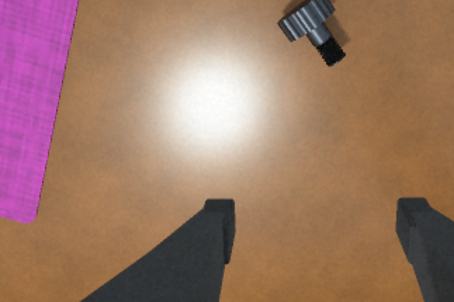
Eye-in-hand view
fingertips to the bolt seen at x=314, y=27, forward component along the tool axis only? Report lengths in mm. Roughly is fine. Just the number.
235

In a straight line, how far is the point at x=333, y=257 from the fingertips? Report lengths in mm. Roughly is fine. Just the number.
359

